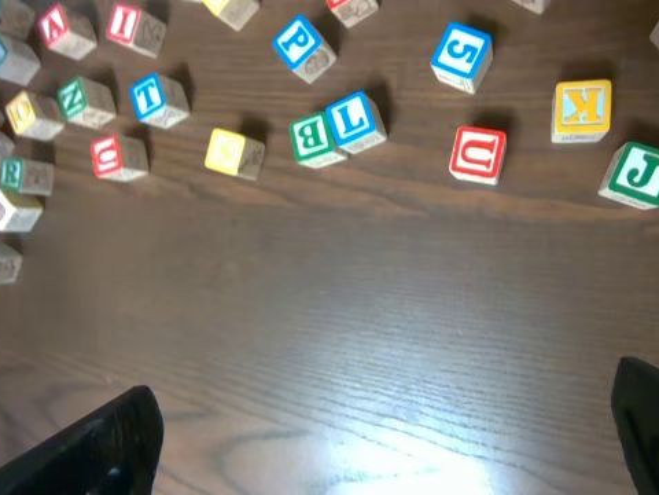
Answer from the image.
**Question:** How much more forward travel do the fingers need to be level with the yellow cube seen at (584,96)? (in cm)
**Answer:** approximately 20.2 cm

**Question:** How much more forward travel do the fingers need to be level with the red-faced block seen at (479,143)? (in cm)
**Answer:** approximately 20.9 cm

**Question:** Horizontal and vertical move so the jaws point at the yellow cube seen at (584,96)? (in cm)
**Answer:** right 12.4 cm, up 4.2 cm

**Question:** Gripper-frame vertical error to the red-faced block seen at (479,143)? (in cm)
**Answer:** up 1.3 cm

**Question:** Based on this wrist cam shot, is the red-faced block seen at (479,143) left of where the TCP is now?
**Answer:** no

